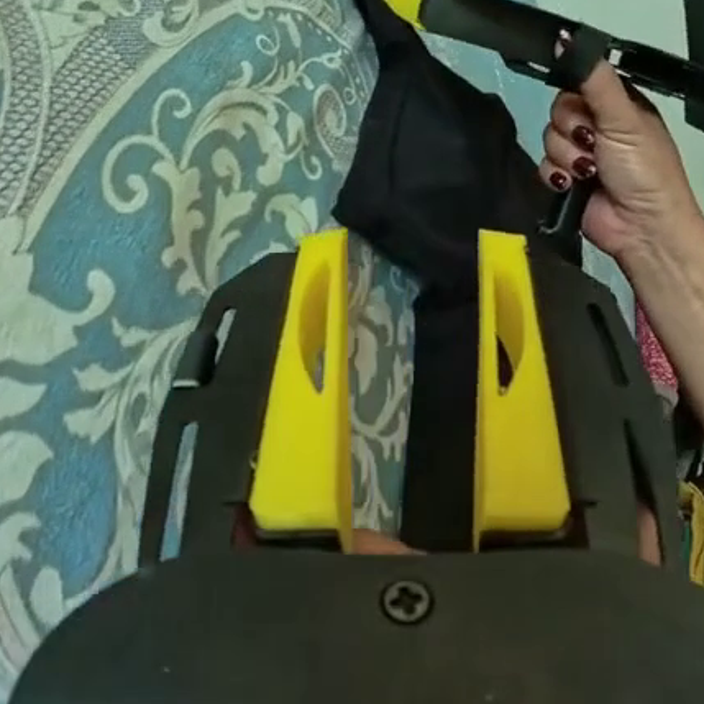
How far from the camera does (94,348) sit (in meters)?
0.115

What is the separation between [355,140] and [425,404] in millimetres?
139

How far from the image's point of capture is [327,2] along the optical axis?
0.197 meters

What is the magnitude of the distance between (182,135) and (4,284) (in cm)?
7.5

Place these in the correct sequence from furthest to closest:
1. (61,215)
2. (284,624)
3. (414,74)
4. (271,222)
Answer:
(414,74) > (271,222) > (61,215) > (284,624)

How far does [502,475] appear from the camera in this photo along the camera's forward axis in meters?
0.071

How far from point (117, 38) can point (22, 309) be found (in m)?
0.089

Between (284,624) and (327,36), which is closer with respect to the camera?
(284,624)

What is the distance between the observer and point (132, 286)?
0.125 meters

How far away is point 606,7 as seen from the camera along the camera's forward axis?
0.590m

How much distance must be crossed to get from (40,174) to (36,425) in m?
0.064

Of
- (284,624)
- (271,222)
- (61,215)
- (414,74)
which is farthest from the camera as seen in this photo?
(414,74)

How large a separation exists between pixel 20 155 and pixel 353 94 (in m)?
0.169

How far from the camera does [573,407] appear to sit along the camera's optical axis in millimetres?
77

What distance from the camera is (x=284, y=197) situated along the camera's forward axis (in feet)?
0.568

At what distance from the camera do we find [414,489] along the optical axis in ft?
0.729

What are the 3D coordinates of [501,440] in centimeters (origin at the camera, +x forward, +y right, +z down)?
(7.5, 2.4, 1.5)

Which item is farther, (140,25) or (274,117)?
(274,117)

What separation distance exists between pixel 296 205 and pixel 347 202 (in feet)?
0.101

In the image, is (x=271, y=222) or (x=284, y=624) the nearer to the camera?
(x=284, y=624)

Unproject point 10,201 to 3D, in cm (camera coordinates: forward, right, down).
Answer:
(9.6, -8.9, -3.3)

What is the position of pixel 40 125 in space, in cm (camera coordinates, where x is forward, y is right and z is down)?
(10.0, -8.7, -5.6)

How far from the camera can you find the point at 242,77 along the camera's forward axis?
15.6 cm
